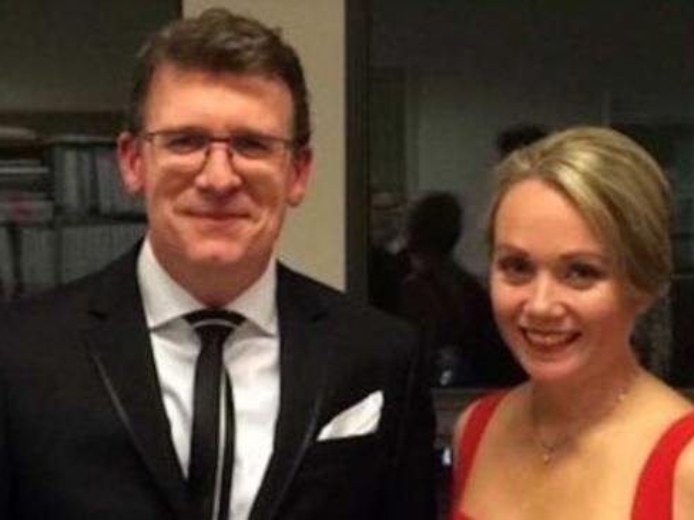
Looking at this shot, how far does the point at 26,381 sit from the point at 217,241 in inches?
10.5

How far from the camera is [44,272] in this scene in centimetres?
361

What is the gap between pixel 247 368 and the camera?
1848 millimetres

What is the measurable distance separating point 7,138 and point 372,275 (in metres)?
0.89

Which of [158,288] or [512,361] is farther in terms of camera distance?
[512,361]

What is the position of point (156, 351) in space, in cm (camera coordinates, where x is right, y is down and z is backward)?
(-21, 10, -183)

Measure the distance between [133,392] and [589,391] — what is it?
55 centimetres

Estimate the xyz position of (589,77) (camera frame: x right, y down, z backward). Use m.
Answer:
(0.53, -0.40, -3.53)

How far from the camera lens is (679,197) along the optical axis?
3.50m

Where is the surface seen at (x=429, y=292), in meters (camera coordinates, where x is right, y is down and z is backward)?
(0.18, 0.07, -3.53)

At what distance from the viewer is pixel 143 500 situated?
1.76 metres

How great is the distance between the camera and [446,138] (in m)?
3.53

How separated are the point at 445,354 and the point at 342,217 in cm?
45

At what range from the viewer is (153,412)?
1.78 metres

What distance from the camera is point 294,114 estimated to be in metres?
1.79

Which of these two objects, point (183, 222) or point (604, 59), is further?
point (604, 59)

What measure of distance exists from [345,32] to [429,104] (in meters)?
0.37

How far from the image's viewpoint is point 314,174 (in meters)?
3.21

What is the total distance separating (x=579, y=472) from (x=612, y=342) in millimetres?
161

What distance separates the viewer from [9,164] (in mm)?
3620

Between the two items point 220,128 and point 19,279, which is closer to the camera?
point 220,128
